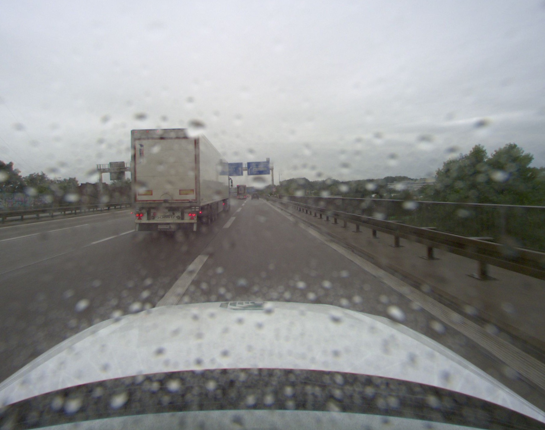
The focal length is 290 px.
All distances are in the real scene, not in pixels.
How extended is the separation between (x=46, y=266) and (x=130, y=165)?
207ft

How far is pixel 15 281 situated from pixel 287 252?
5.71 m

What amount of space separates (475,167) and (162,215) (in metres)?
32.5

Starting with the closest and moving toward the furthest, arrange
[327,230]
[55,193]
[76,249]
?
[76,249], [327,230], [55,193]

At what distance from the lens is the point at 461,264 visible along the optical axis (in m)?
5.77

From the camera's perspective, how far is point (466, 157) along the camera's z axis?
3230 centimetres

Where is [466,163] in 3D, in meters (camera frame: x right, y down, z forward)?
(19.62, -5.34, 32.33)

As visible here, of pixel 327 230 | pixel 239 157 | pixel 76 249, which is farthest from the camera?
pixel 239 157

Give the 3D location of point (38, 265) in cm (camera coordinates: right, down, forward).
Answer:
(-528, 115, 614)

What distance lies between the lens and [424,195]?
3734cm

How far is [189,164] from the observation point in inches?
376

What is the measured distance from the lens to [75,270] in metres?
5.78

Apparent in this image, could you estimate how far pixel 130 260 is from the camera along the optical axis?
6698 millimetres

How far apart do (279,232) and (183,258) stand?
497cm

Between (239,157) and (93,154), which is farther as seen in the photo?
(239,157)

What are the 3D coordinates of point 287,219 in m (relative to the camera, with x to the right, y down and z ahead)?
(0.71, 0.20, 17.14)

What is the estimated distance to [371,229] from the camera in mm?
8121

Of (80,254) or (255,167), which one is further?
(255,167)

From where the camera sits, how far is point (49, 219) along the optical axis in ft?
56.9

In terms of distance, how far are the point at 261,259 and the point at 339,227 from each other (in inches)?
218

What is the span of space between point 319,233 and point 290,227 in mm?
2356

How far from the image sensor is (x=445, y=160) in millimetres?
35588

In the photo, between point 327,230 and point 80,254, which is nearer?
point 80,254
